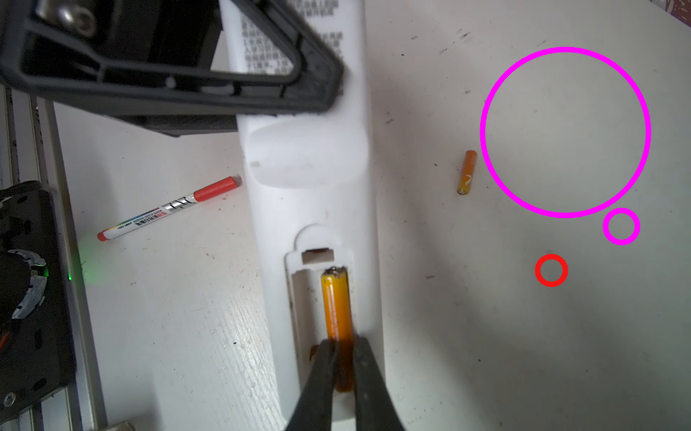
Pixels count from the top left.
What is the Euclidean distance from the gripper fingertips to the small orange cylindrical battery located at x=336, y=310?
Approx. 0.017 m

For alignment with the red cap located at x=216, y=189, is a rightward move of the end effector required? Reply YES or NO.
NO

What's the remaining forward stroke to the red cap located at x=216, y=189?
Approx. 0.169 m

